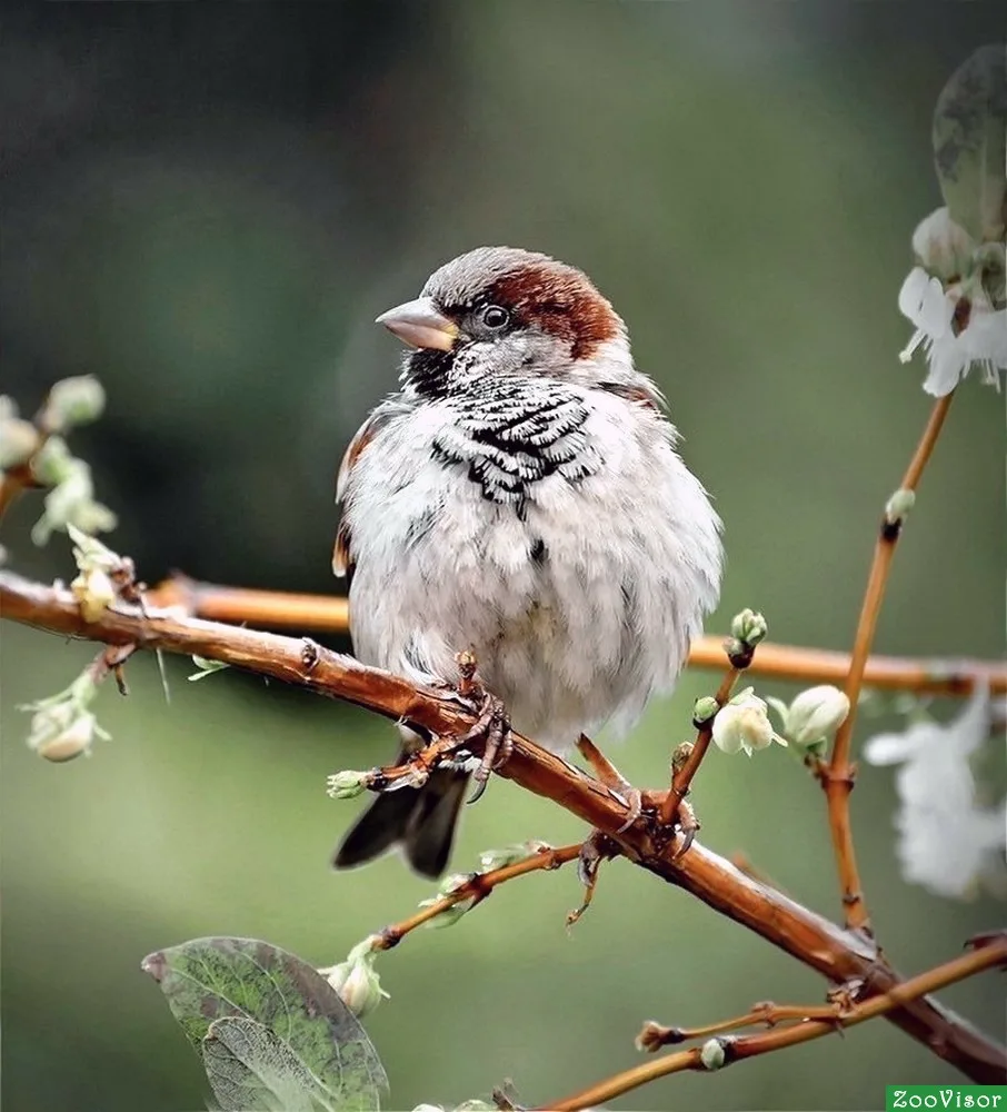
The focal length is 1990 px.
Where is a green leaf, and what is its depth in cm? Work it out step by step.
Position in the image: (974, 144)
Opposite edges: (974, 237), (980, 48)
Apparent size = √((980 - 974)² + (237 - 48)²) = 189 px
Physical size ≈ 3.3 cm
Distance = focal length · physical size / apparent size = 1990 · 3.3 / 189 = 34.7 cm
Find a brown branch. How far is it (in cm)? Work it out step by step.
Position in the image: (854, 682)
Opposite edges: (849, 926), (943, 397)
Apparent size = √((943 - 849)² + (926 - 397)²) = 537 px
Physical size ≈ 8.6 cm
Distance = focal length · physical size / apparent size = 1990 · 8.6 / 537 = 31.9 cm
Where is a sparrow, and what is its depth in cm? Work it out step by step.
Position in the image: (519, 523)
Opposite edges: (439, 874), (537, 256)
Apparent size = √((537 - 439)² + (874 - 256)²) = 626 px
Physical size ≈ 10.5 cm
Distance = focal length · physical size / apparent size = 1990 · 10.5 / 626 = 33.4 cm
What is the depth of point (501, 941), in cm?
35.5
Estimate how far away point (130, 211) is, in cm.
34.7
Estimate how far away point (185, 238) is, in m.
0.350
